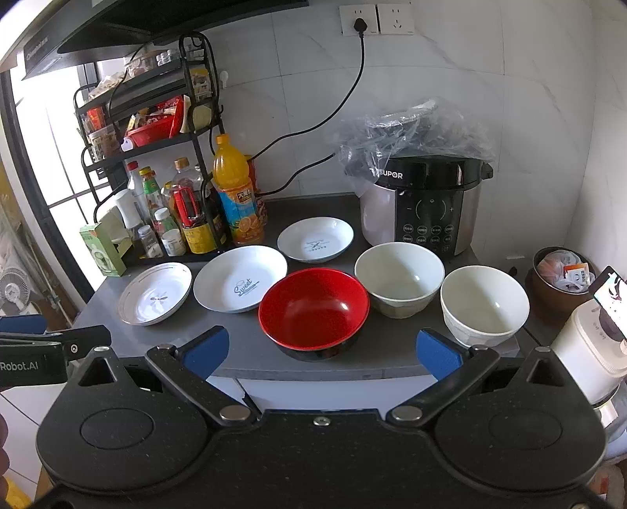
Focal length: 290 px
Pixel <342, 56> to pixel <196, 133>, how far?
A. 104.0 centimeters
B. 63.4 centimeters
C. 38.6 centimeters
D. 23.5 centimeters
C. 38.6 centimeters
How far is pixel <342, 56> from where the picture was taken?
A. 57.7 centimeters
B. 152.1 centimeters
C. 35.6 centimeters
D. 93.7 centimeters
A. 57.7 centimeters
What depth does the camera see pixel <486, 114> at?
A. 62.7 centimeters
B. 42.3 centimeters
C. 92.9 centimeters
A. 62.7 centimeters
